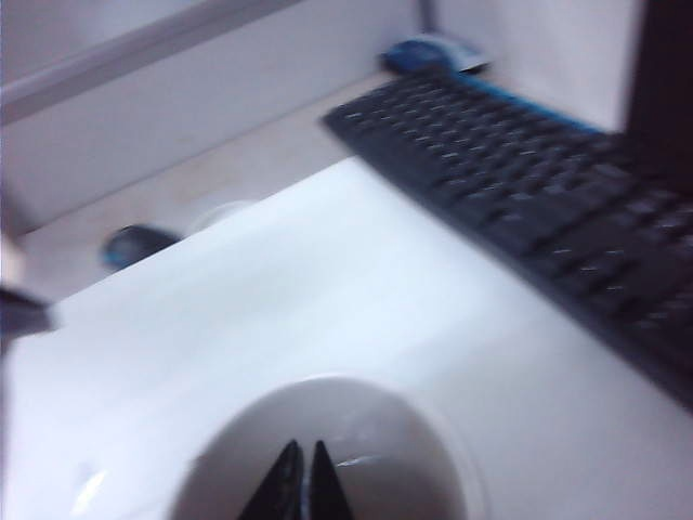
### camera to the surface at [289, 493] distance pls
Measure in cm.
8.1 cm

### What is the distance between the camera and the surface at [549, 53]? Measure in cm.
51.6 cm

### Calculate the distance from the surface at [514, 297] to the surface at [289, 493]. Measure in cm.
25.8 cm

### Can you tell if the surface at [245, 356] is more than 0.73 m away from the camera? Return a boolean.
false

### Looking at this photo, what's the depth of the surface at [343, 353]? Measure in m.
0.315 m

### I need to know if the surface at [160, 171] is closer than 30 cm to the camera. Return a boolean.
false

